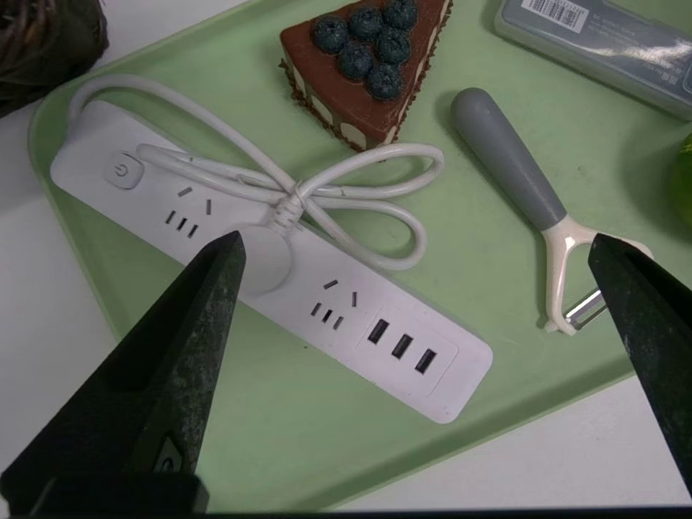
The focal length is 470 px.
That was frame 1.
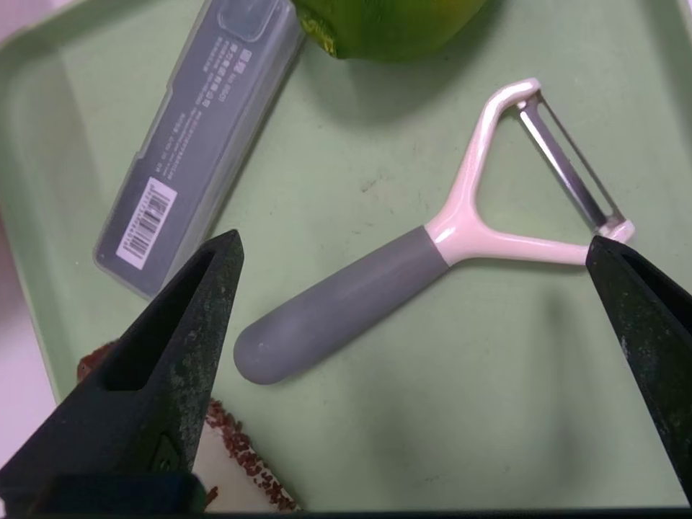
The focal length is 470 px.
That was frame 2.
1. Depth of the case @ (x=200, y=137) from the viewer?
17.8 centimetres
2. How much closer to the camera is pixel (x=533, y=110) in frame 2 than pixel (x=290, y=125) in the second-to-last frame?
10.7 centimetres
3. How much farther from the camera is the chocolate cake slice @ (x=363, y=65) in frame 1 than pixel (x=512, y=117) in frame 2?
5.0 centimetres
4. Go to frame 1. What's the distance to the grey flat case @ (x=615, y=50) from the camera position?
23.3 centimetres
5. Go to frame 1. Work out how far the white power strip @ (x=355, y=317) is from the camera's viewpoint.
23.2 centimetres
